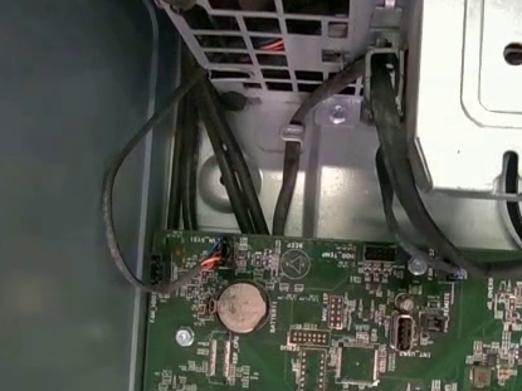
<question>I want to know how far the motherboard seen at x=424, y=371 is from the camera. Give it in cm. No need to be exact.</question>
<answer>21 centimetres</answer>
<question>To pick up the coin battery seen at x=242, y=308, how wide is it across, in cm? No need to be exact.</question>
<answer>2 centimetres</answer>
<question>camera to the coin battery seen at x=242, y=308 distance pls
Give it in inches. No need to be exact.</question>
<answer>8 inches</answer>
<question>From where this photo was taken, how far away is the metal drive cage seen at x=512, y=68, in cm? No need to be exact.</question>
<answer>13 centimetres</answer>
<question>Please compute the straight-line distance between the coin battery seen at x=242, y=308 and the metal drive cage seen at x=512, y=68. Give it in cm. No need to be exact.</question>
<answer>13 centimetres</answer>
